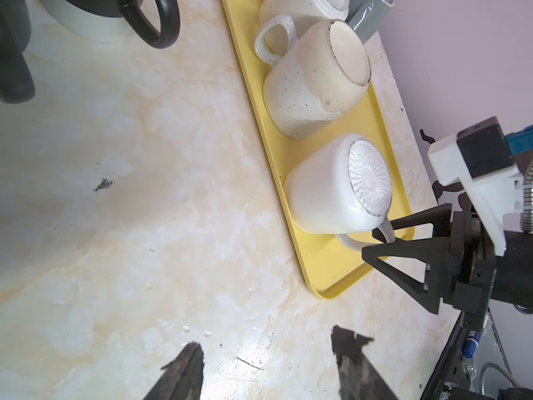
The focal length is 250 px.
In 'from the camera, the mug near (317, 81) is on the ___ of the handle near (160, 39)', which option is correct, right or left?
right

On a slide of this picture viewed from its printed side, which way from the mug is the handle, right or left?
left

